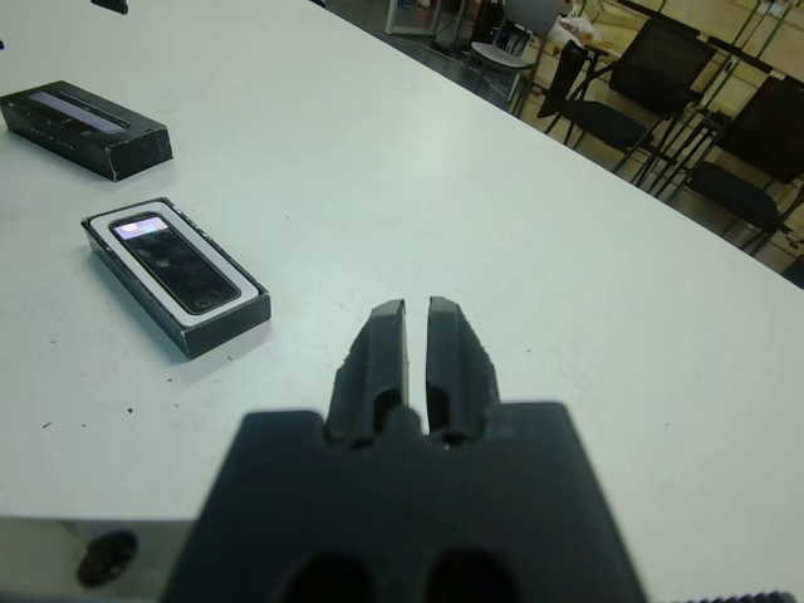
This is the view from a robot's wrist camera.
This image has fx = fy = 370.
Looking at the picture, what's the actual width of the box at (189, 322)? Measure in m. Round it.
0.05 meters
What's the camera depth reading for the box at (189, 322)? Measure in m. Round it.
0.18 meters
